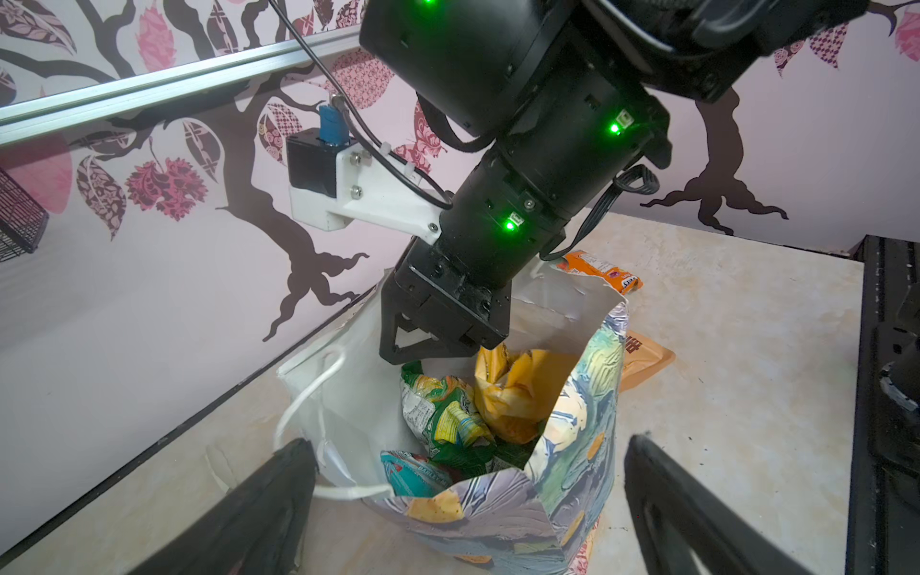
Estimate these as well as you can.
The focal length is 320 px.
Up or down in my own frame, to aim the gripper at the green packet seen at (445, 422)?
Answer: down
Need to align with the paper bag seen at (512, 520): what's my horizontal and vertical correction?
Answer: right by 2.7 cm, then down by 10.6 cm
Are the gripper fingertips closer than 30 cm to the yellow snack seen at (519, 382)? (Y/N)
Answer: Y
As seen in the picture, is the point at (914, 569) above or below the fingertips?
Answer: below
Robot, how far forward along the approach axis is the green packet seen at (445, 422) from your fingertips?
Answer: 15.0 cm
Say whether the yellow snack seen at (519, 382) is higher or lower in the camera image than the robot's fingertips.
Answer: higher
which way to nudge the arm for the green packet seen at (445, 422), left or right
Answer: left
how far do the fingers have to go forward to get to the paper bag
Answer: 4.0 cm
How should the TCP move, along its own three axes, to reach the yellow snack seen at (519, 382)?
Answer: right by 4.7 cm, then down by 10.8 cm, then forward by 14.0 cm
